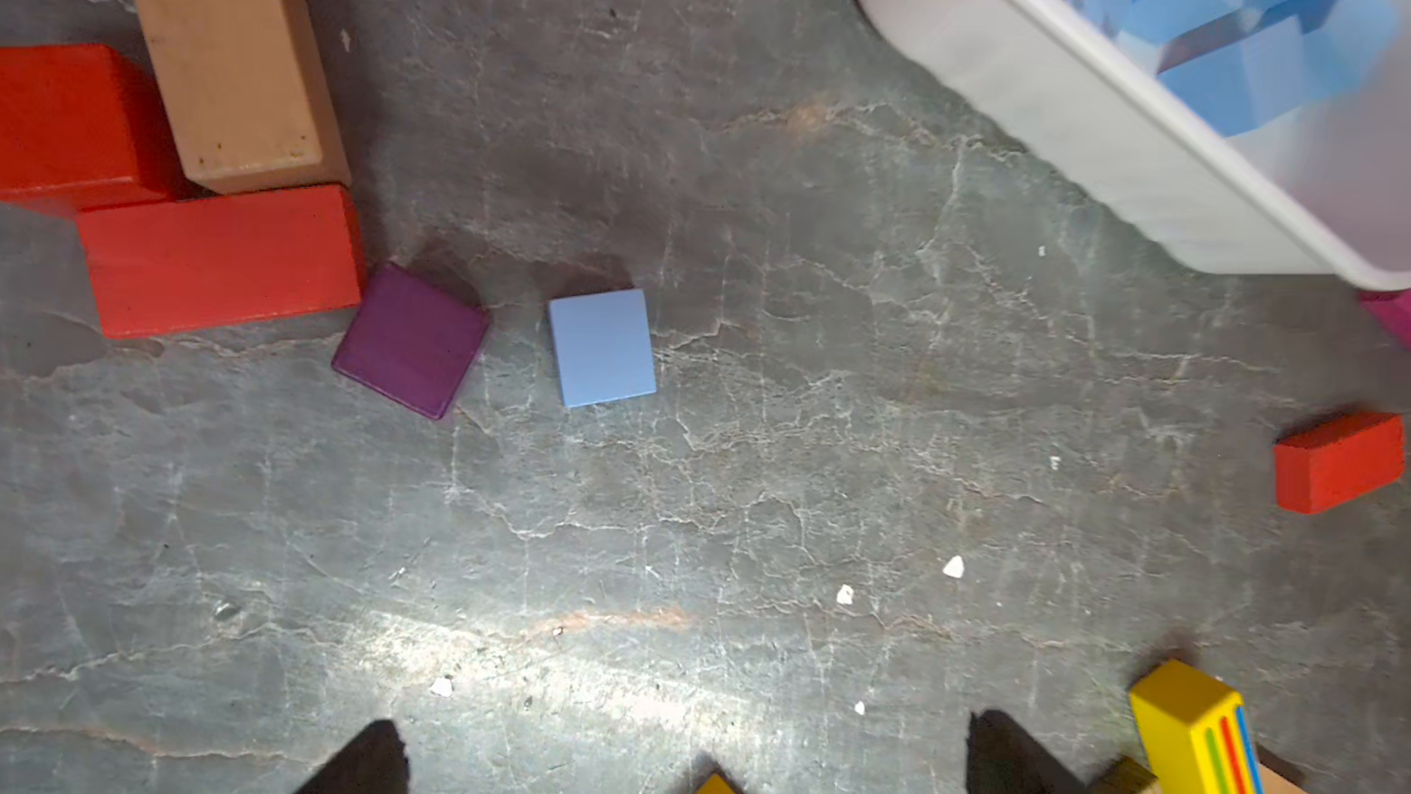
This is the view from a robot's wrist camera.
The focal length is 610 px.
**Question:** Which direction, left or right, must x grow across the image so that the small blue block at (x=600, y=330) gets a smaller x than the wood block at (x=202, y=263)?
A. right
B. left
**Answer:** B

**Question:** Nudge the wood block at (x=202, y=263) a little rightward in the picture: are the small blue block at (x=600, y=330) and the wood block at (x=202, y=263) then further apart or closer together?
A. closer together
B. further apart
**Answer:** A

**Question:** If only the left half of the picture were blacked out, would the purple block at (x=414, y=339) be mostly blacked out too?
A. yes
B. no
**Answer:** A

